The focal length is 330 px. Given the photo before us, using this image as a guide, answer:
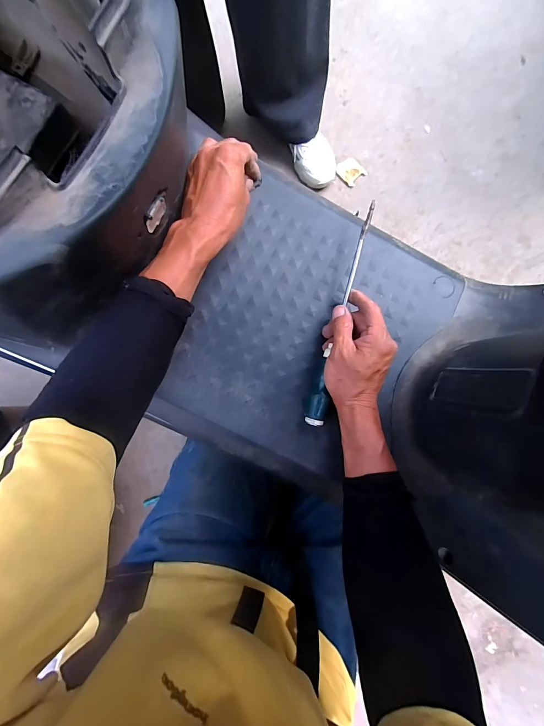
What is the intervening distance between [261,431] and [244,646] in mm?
216

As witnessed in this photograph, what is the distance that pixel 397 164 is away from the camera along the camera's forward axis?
824 millimetres

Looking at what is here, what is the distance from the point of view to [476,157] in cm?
80.6

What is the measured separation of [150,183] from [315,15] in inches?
22.42

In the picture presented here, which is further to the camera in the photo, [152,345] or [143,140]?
[152,345]

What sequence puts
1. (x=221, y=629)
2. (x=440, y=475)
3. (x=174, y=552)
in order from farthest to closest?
(x=174, y=552), (x=440, y=475), (x=221, y=629)

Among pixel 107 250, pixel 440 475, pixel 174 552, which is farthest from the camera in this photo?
pixel 174 552

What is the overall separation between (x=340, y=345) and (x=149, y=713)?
1.094 feet

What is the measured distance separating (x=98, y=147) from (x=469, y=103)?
970 millimetres

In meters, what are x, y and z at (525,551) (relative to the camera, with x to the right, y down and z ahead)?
(0.242, 0.179, 0.313)

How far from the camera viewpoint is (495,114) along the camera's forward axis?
2.634 feet

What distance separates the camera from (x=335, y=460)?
0.43m

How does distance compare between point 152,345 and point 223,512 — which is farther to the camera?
point 223,512

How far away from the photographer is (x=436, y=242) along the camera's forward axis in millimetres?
808

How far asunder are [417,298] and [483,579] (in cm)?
33.8

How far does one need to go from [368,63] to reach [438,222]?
443mm

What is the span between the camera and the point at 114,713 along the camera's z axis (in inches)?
7.38

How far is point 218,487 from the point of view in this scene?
552 mm

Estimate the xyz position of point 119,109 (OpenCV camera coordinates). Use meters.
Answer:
(-0.111, -0.186, 0.240)

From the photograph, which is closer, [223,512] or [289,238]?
[289,238]

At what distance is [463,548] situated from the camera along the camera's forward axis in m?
0.37

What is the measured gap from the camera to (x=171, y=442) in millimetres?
779

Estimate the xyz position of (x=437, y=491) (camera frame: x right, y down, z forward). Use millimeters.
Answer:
(202, 156, 401)
